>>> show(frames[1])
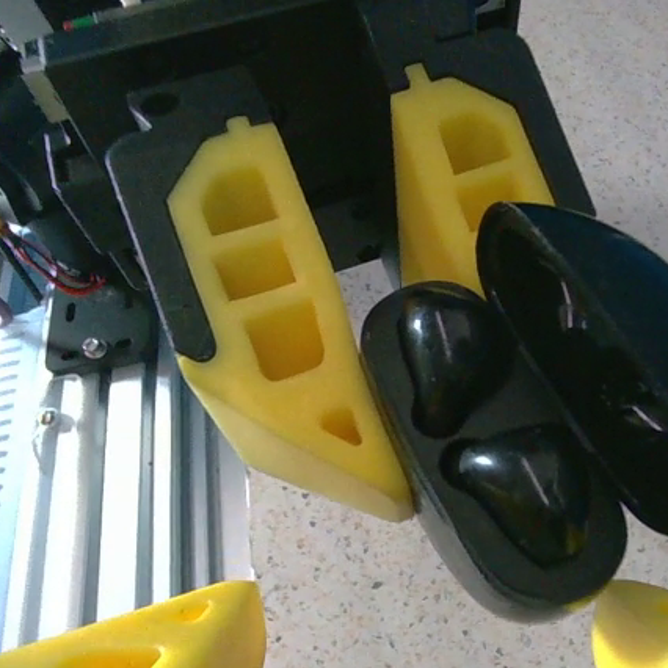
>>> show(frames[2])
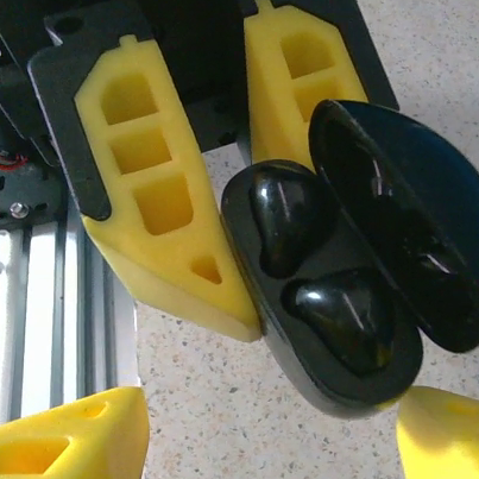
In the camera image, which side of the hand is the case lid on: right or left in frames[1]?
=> right
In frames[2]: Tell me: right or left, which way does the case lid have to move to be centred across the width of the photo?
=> left
